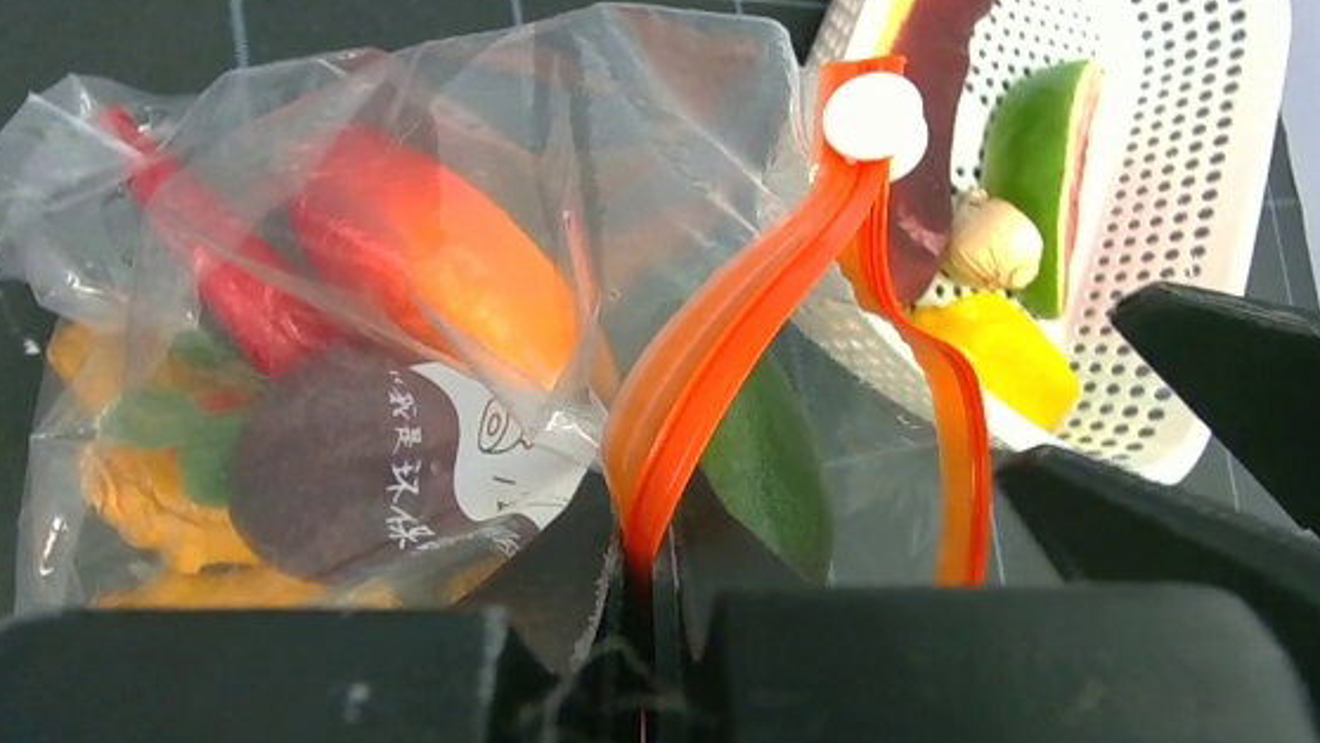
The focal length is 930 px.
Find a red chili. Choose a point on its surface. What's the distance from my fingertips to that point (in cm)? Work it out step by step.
Where the fingertips would meet: pixel (648, 462), depth: about 14.9 cm
Red chili: pixel (275, 330), depth: about 27.0 cm
Ahead = object depth - fingertip depth = 27.0 - 14.9 = 12.1 cm
Right of the fingertips: about -11.1 cm
Down from the fingertips: about -2.3 cm
Distance = sqrt(ahead^2 + right^2 + down^2) = sqrt(12.1^2 + (-11.1)^2 + (-2.3)^2) = 16.6 cm
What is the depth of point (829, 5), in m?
0.45
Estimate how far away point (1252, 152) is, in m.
0.47
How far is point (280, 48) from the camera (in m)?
0.32
